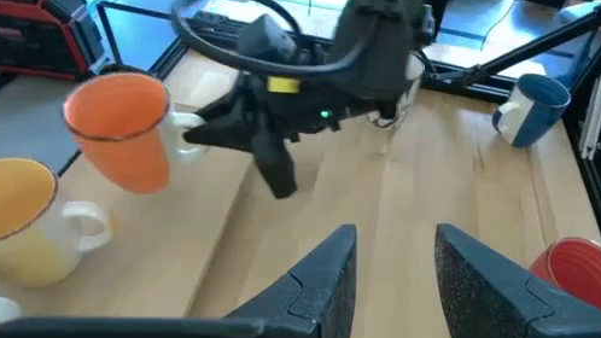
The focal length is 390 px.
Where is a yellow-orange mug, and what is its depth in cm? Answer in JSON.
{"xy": [29, 245], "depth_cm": 30.4}
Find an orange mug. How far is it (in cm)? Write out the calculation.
Pixel: (133, 159)
Edge pixels: (95, 166), (168, 93)
Apparent size = sqrt((168 - 95)**2 + (166 - 93)**2) = 103 px
True size ~ 9.1 cm
Depth = focal length * true size / apparent size = 390 * 9.1 / 103 = 34.5 cm
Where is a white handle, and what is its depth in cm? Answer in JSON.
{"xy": [80, 209], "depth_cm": 32.8}
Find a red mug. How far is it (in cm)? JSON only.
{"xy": [576, 264], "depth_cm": 42.9}
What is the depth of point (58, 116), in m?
1.629
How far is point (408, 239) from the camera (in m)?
0.512
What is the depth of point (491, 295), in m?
0.070
